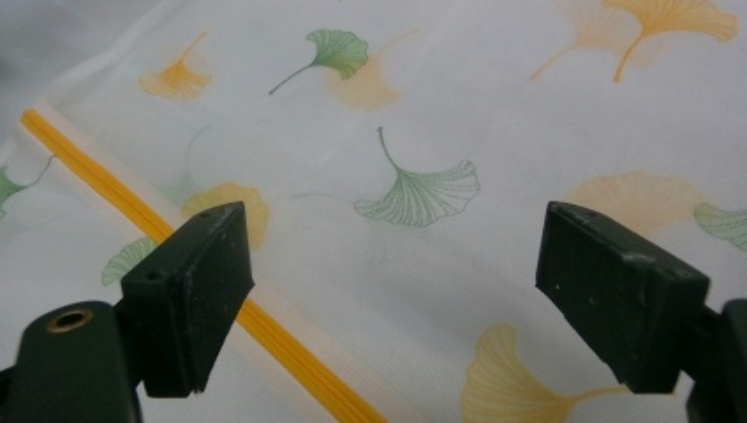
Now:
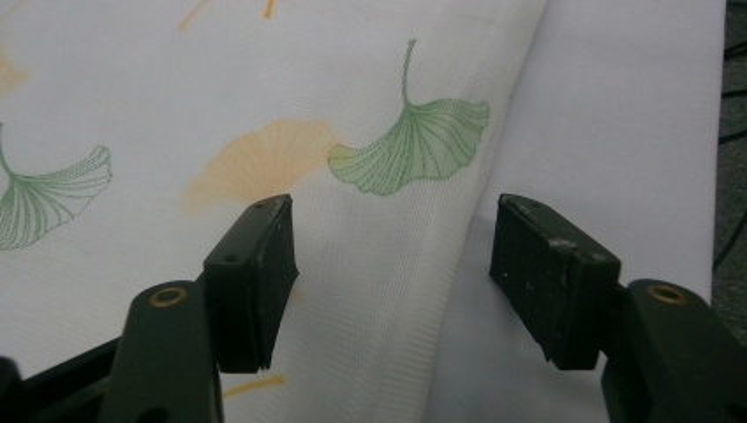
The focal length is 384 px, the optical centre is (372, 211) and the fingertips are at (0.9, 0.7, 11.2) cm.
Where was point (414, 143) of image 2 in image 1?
out of view
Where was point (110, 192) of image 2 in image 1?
[482, 199]
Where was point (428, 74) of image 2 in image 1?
out of view
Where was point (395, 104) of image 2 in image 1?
out of view
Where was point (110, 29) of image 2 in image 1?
[467, 70]
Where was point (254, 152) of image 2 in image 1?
[612, 194]
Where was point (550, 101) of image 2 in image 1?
out of view
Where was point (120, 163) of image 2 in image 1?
[485, 177]
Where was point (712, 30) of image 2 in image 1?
out of view
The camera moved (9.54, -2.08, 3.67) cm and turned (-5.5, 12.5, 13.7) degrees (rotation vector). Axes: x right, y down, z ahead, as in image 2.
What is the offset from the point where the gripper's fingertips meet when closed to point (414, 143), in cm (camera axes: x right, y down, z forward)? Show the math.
Same point in image 1: out of view, so can't triangulate
Estimated depth ≈ 12.0 cm
Right of the camera = (x − centre x) × depth / focal length = (414 − 372) × 12.0 / 384 = 1.3 cm
Down from the camera = (y − centre y) × depth / focal length = (143 − 211) × 12.0 / 384 = -2.1 cm
From the fingertips = (right, down, depth) − fingertips = (1.3, -2.1, 12.0) − (0.9, 0.7, 11.2) = (0.4, -2.8, 0.8) cm
Between the fingers? no
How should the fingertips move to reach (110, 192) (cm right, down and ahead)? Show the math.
Same point in image 1: (482, 199)
Lens distortion: small
With the camera's turn undone = (482, 199) rotated by (5.5, -12.5, -13.7) degrees = (387, 148)
Parallax in x = 387 − 110 = 277 px
Pixels from centre = 387 − 372 = 15 px
Depth = (focal length × move right − pixels from centre × move ahead) / parallax = (384 × 9.54 − 15 × 3.67) / 277 = (3663.36 − 55.05) / 277 = 3608.31 / 277 = 13.0 cm
Right of the camera = (x − centre x) × depth / focal length = (110 − 372) × 13.0 / 384 = -8.9 cm
Down from the camera = (y − centre y) × depth / focal length = (192 − 211) × 13.0 / 384 = -0.6 cm
From the fingertips = (right, down, depth) − fingertips = (-8.9, -0.6, 13.0) − (0.9, 0.7, 11.2) = (-9.8, -1.3, 1.8) cm
Between the fingers? no
